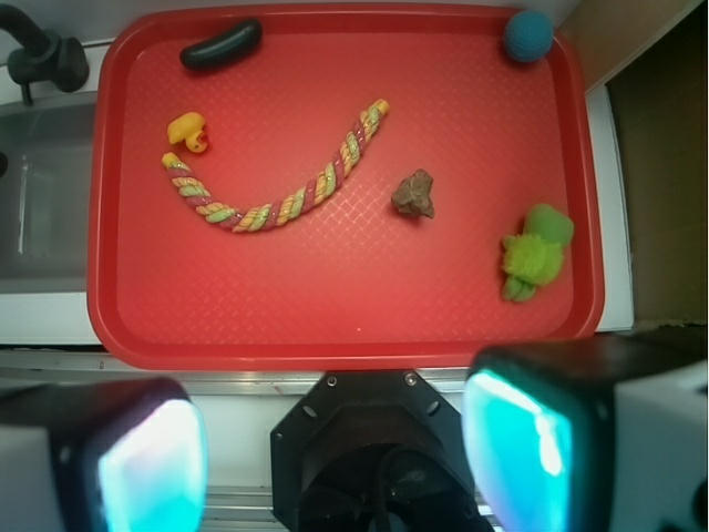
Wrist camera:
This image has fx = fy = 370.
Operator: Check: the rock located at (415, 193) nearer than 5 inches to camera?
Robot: No
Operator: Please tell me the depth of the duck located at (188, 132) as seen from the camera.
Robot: 10.9 inches
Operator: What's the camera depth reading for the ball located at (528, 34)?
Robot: 10.4 inches
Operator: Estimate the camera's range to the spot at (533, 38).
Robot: 10.4 inches
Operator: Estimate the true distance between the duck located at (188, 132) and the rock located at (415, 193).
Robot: 7.1 inches
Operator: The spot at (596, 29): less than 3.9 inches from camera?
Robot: No
